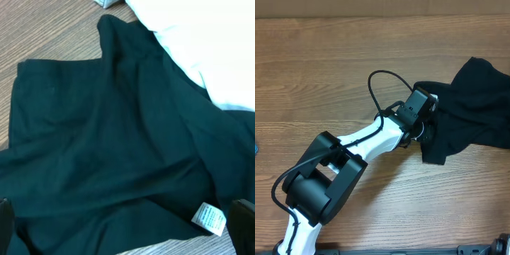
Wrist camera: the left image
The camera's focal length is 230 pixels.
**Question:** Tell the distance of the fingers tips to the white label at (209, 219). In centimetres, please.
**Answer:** 19.7

